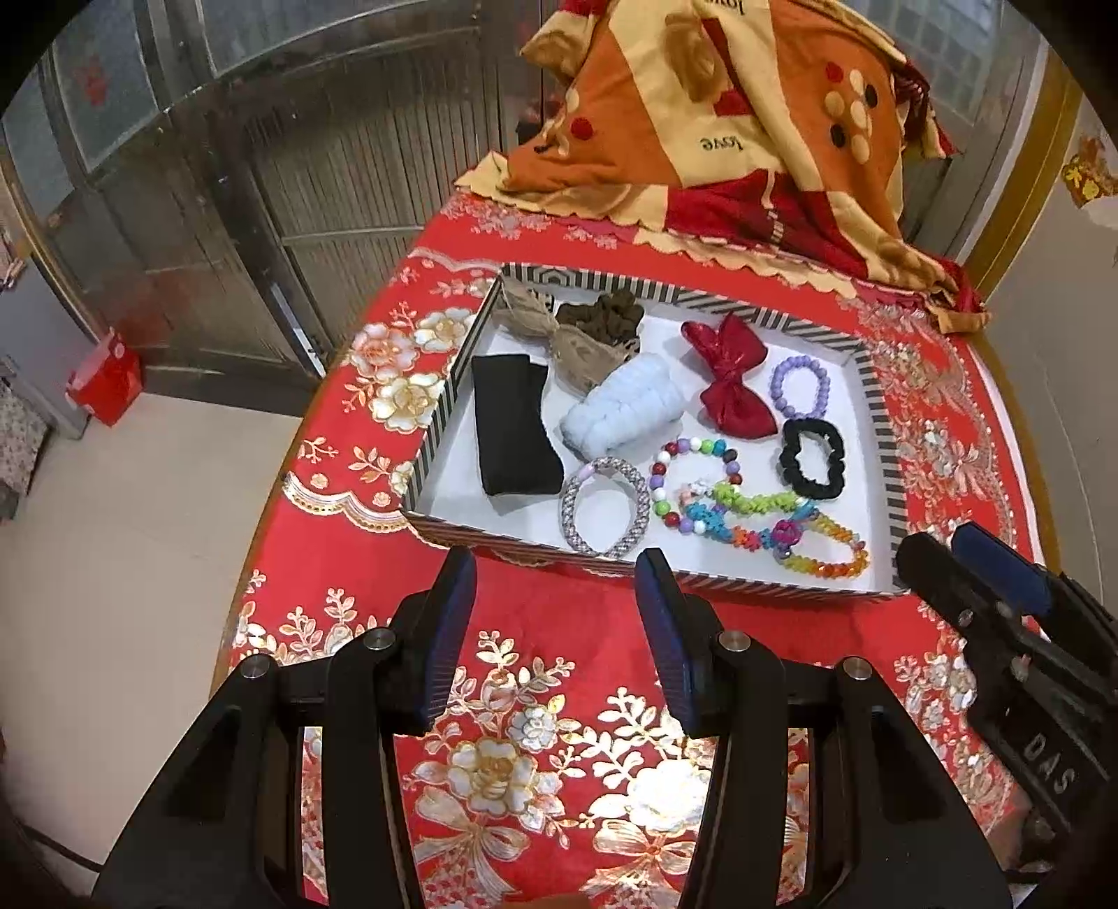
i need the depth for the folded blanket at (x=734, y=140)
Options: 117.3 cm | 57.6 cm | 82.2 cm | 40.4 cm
40.4 cm
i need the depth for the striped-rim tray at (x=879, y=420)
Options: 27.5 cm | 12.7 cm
27.5 cm
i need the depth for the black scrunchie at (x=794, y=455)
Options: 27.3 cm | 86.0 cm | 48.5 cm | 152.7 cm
27.3 cm
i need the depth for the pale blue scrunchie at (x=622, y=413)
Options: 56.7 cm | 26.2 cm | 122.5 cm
26.2 cm
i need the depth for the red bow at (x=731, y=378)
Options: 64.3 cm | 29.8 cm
29.8 cm
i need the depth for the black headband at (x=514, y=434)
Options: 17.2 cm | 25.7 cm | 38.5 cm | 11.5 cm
25.7 cm
